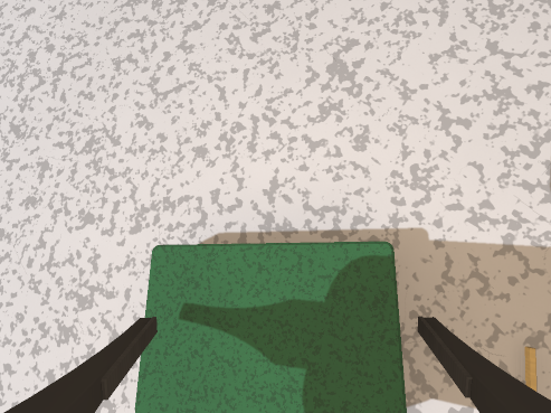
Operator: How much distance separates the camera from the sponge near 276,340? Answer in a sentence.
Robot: Along the camera's viewing axis, the sponge near 276,340 is 11.6 cm out.
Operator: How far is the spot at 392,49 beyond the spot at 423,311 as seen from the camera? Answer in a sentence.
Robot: The spot at 392,49 is farther from the camera than the spot at 423,311 by 2.5 cm.
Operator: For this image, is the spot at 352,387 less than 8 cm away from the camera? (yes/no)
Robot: No
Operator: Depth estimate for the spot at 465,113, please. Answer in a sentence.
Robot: The spot at 465,113 lies at roughly 13.7 cm from the camera.
